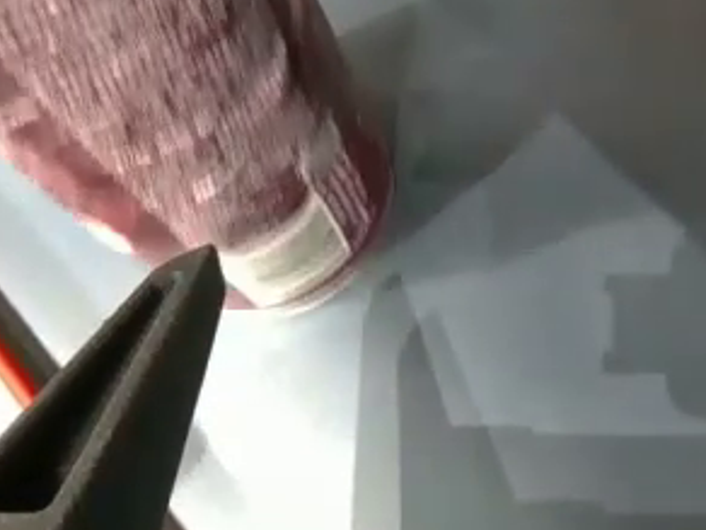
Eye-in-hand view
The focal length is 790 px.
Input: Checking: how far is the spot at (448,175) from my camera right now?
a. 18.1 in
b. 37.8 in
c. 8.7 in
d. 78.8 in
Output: c
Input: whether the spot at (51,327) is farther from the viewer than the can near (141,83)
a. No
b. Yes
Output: b
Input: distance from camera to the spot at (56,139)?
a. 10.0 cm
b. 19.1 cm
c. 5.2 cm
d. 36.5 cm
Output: a
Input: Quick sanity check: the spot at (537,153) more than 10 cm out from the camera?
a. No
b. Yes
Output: b
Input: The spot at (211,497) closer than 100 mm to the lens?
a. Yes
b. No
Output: b
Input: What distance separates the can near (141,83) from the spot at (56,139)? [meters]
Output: 0.012 m
